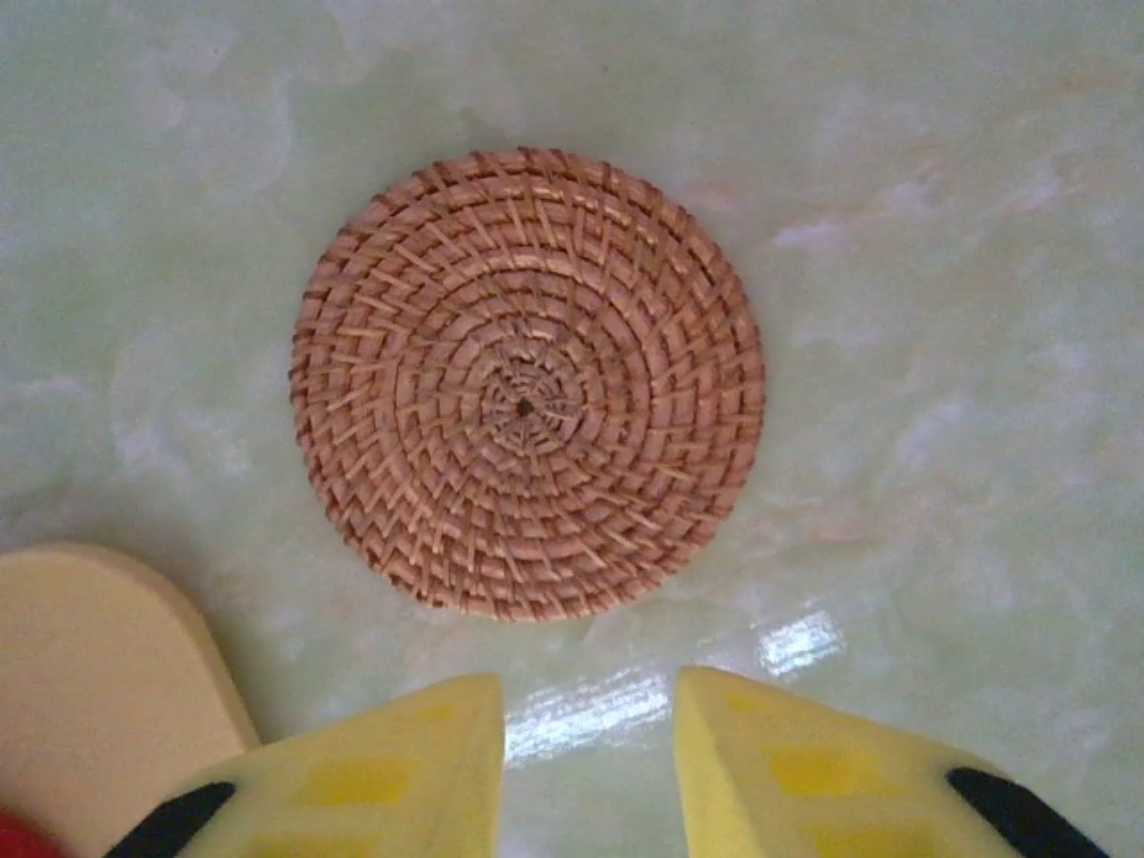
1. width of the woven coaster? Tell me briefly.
Something like 10.6 centimetres.
